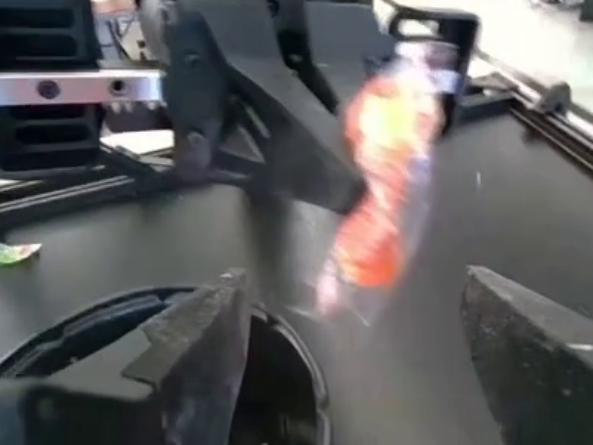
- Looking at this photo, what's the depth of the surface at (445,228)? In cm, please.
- 48.3 centimeters
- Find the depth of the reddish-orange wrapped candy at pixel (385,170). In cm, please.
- 11.2 centimeters
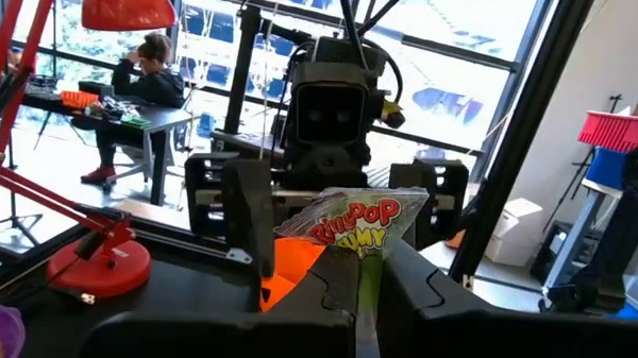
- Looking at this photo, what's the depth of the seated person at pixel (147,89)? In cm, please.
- 246.1 centimeters
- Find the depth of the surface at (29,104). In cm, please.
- 177.3 centimeters
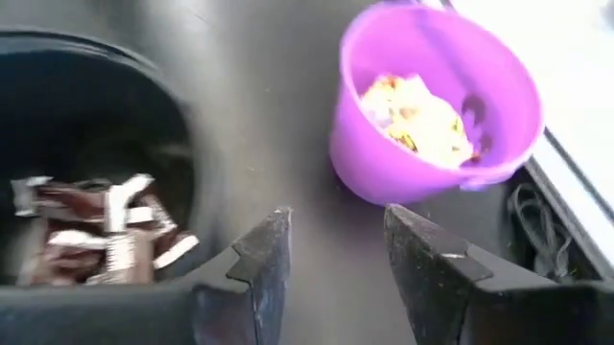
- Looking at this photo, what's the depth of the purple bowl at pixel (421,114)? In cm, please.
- 23.8 centimeters
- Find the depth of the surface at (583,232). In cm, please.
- 29.4 centimeters
